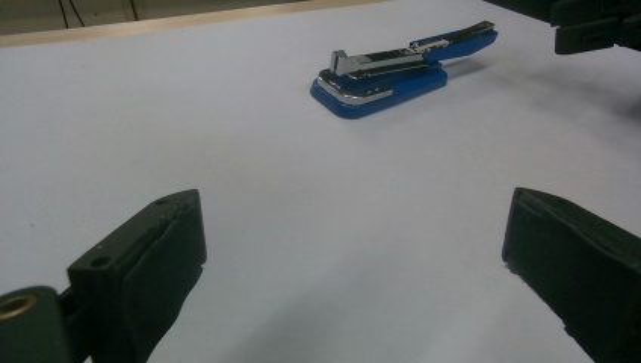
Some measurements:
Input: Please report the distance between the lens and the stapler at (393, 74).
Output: 0.285 meters
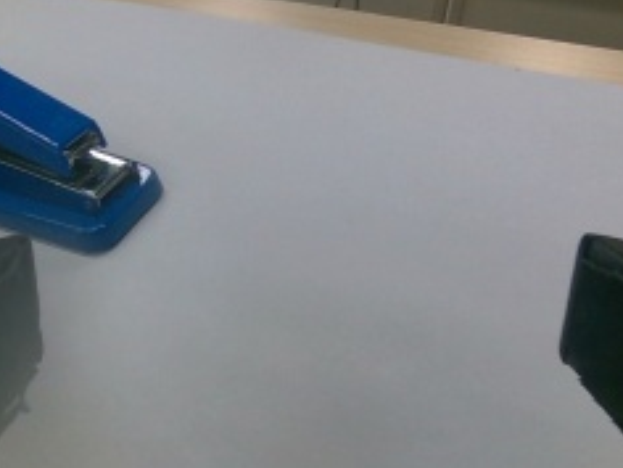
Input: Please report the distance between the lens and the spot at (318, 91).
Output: 0.312 meters
